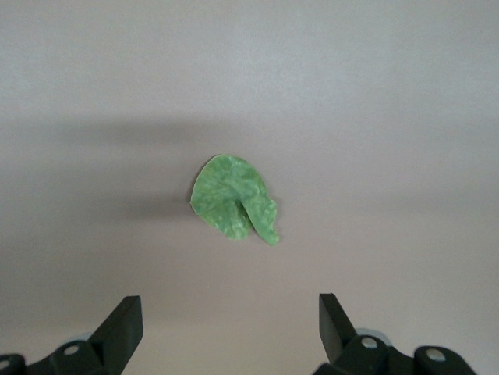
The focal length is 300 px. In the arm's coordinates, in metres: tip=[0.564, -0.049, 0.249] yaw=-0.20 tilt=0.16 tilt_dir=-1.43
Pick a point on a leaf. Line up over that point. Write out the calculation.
Leaf: at (229, 198)
Spot straight below the gripper: (231, 186)
Gap right in the image ≈ -0.002 m
Gap up in the image ≈ -0.018 m
Image right, in the arm's axes = (cos(yaw), sin(yaw)) = (cos(-0.20), sin(-0.20)) = (0.980, -0.199)
Image up, in the arm's axes = (-sin(yaw), cos(yaw)) = (0.199, 0.980)
Move = gap right × image right + gap up × image up = -0.002 × (0.980, -0.199) + (-0.018) × (0.199, 0.980) = (-0.006, -0.017) m
Goal = tip + move = (0.564, -0.049) + (-0.006, -0.017) = (0.558, -0.066) m
Distance to move = √((-0.006)² + (-0.017)²) = 0.018 m
Lined up to begin with (within 0.02 m)? 0.018 < 0.02, so yes
